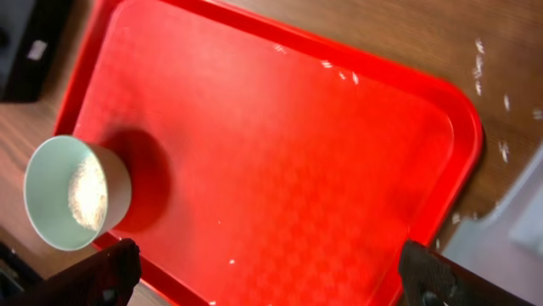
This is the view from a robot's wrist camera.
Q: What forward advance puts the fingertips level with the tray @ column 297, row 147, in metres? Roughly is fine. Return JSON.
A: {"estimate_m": 0.17}
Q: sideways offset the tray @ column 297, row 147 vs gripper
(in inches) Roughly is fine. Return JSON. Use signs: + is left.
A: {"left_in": -1}
